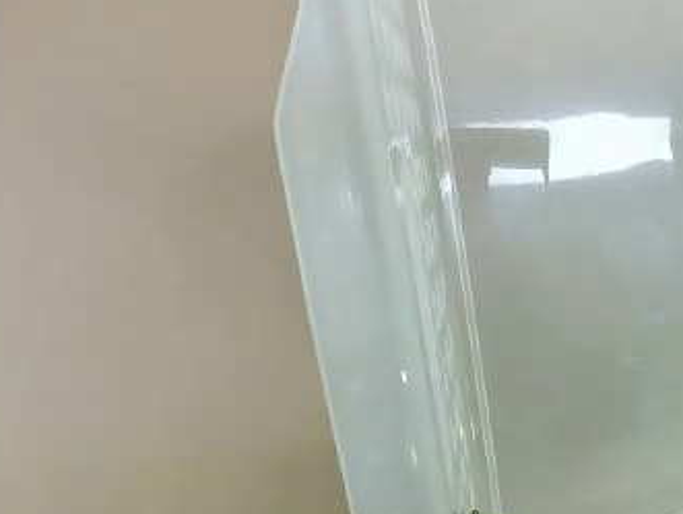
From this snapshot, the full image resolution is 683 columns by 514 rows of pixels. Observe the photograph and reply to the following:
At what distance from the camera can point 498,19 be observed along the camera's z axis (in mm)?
182

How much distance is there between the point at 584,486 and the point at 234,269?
122 mm

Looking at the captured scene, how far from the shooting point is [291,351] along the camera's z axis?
0.739 feet

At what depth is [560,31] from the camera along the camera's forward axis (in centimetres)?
18.0

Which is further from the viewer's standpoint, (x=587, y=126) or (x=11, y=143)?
(x=11, y=143)

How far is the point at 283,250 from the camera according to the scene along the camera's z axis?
0.222 metres

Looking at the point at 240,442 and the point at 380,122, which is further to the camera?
the point at 240,442

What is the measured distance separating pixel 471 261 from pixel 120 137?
0.120 m

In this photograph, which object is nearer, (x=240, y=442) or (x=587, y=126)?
(x=587, y=126)

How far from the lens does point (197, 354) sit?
0.235 m

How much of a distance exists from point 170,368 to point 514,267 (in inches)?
4.61

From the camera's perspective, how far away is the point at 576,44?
0.179 meters

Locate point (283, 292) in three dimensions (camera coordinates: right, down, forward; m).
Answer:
(-0.017, 0.010, 0.224)

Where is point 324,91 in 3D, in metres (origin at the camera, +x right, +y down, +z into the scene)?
(-0.002, -0.020, 0.090)

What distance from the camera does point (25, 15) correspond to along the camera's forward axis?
240 millimetres

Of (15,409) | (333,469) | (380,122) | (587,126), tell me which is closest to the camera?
(380,122)

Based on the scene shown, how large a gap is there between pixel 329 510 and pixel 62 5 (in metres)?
0.190

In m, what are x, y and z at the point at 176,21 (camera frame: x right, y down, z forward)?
(-0.052, -0.073, 0.223)

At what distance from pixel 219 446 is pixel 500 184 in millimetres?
124

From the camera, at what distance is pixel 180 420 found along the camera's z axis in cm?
24.0

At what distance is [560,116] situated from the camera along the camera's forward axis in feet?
0.598

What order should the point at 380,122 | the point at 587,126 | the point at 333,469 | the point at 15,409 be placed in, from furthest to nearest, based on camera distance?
the point at 15,409 → the point at 333,469 → the point at 587,126 → the point at 380,122

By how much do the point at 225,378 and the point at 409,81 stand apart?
10.9 cm
